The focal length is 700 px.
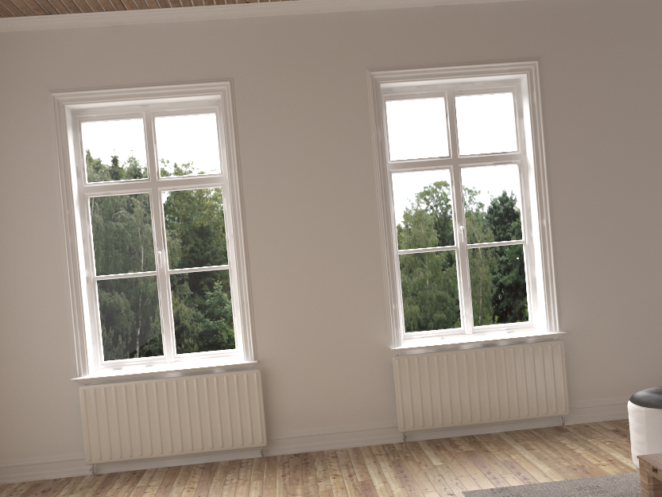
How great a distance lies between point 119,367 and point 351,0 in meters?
3.02

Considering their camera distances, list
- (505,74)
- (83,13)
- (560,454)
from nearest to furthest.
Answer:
(560,454) < (83,13) < (505,74)

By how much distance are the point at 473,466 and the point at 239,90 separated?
9.52ft

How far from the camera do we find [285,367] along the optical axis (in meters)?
4.87

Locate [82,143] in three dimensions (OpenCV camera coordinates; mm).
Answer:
(-1749, -736, 4979)

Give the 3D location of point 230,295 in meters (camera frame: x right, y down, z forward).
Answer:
(-0.72, 0.34, 5.06)

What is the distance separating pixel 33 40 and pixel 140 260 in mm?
1634

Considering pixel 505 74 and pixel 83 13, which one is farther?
pixel 505 74

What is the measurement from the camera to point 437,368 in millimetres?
4862

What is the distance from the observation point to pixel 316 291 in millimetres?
4892

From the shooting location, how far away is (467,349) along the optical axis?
192 inches

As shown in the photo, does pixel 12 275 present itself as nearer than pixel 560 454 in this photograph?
No

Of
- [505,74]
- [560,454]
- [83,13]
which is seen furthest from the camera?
[505,74]

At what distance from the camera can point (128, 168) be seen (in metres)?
5.02

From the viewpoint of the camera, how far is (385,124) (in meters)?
5.12

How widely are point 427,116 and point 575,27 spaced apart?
1.21 meters

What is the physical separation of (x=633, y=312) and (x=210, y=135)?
10.8ft

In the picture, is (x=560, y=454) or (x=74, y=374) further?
(x=74, y=374)

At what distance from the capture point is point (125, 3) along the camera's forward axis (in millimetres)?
4629

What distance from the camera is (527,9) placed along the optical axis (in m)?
5.03

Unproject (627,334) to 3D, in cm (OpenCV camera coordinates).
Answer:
(213, 62, 505)

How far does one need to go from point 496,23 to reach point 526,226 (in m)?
1.46

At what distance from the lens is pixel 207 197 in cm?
506
